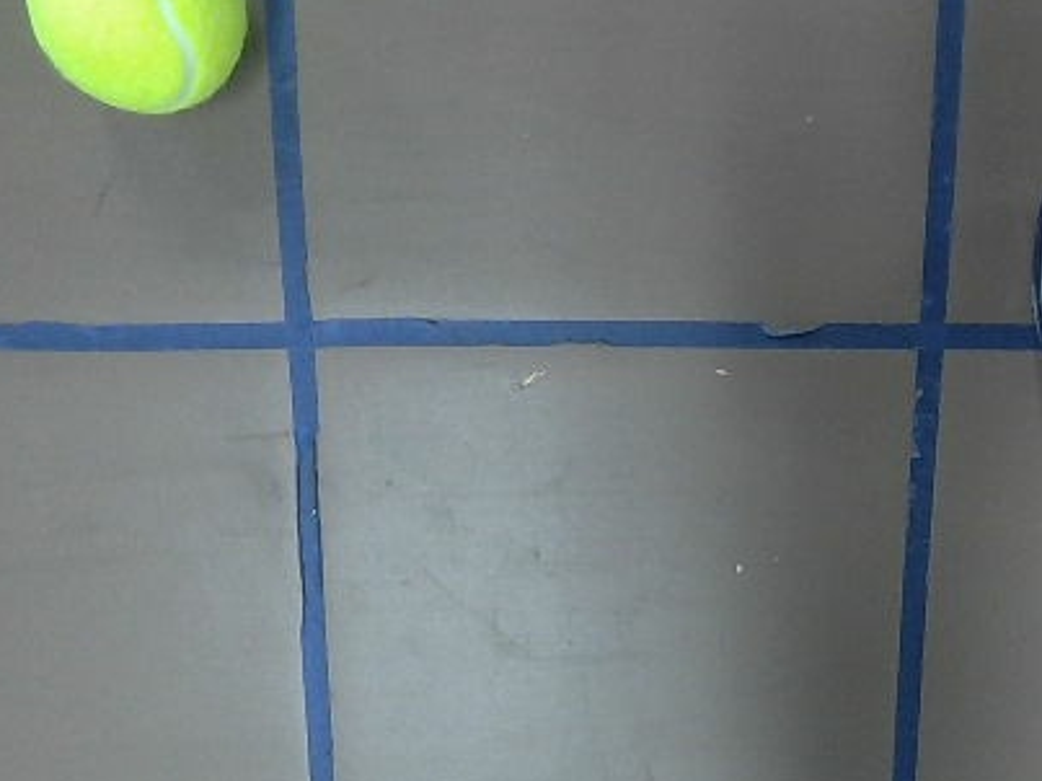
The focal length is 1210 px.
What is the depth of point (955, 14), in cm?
43.4
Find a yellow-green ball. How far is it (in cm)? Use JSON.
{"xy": [135, 6], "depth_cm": 37.8}
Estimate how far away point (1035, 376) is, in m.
0.463
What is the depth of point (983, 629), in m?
0.485
